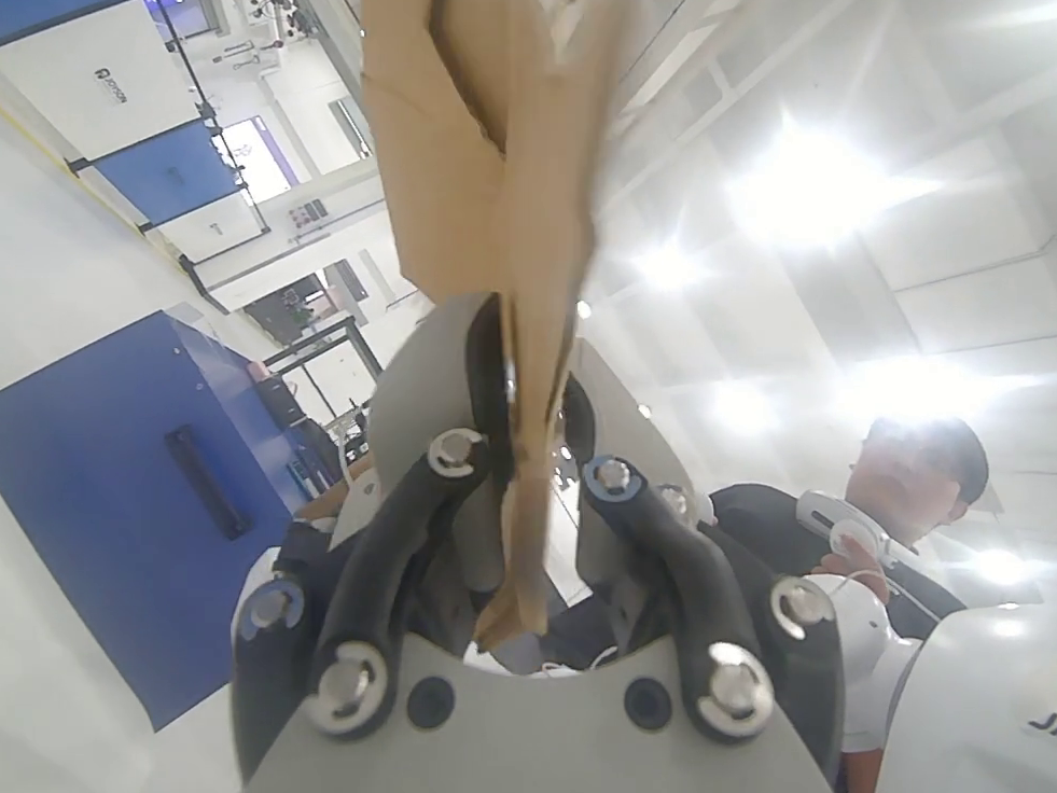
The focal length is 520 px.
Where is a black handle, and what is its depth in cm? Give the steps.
Location: (228, 518)
Endpoints: (173, 430), (242, 534)
Apparent size = sqrt((242 - 173)^2 + (534 - 430)^2) = 125 px
Actual size ≈ 13.8 cm
Distance from the camera = focal length * actual size / apparent size = 520 * 13.8 / 125 = 57.4 cm
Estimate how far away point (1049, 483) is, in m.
3.746
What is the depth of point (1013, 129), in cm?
285.0
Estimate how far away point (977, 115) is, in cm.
297.3
